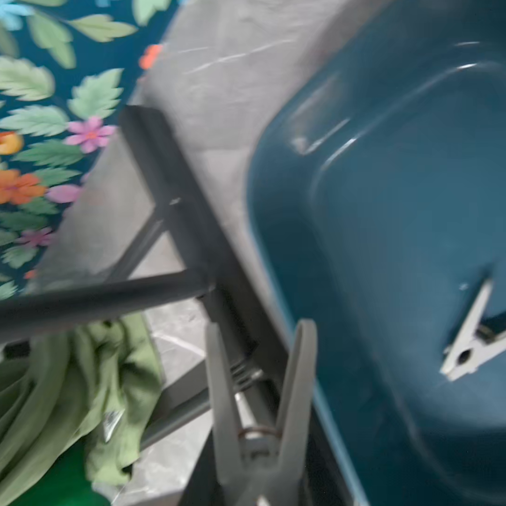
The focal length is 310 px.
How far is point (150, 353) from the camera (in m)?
0.372
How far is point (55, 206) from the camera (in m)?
0.508
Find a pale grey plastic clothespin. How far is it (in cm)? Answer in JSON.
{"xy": [260, 455], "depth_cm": 7.0}
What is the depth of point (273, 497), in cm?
6.4
